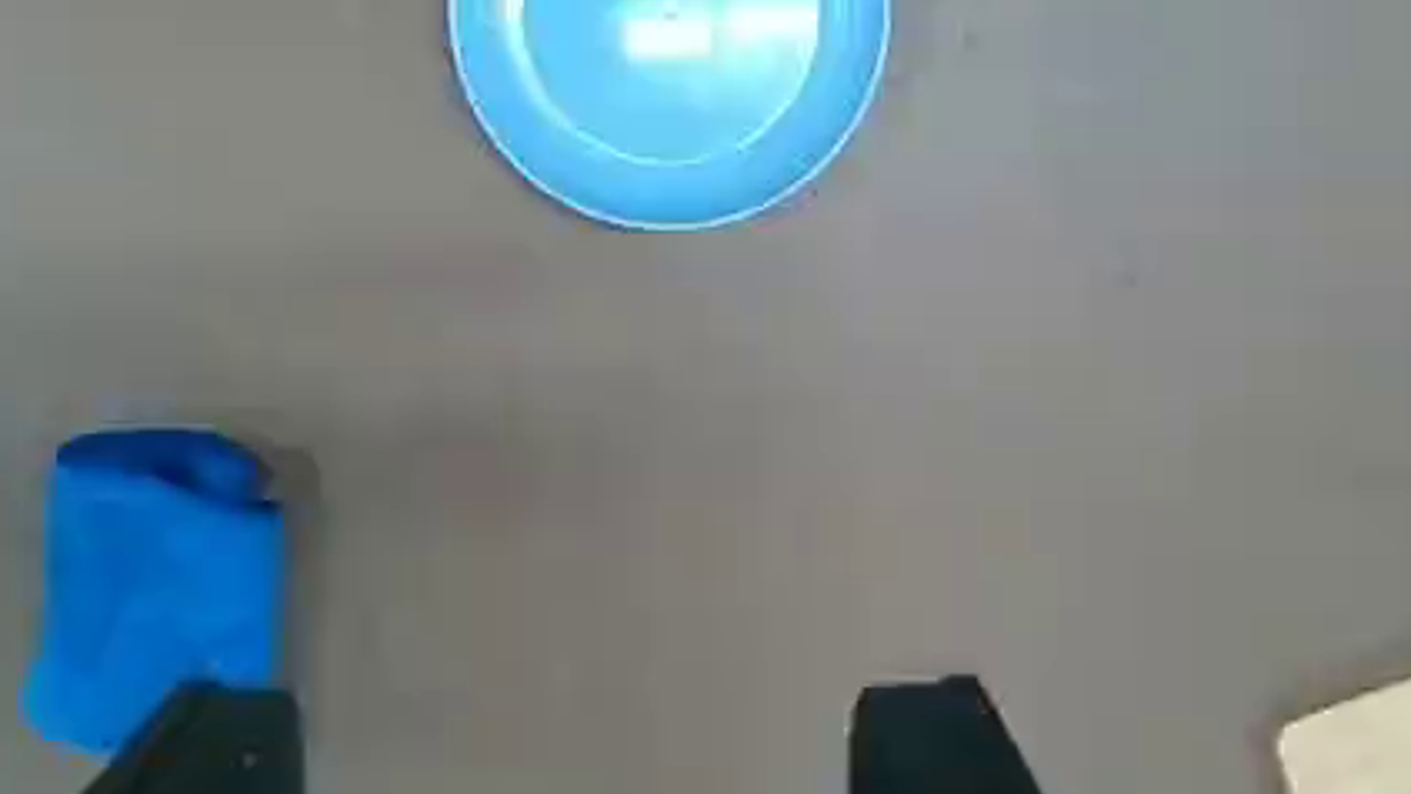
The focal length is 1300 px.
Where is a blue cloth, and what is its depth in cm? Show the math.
Pixel: (165, 568)
Endpoints: (48, 582), (281, 603)
Size in pixels = √((281 − 48)² + (603 − 582)²) = 234 px
Actual size ≈ 10.7 cm
Depth = focal length × actual size ÷ size in pixels = 1300 × 10.7 ÷ 234 = 59.4 cm
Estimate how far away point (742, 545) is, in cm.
63.5
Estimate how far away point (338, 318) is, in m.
0.62
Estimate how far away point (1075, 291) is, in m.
0.62
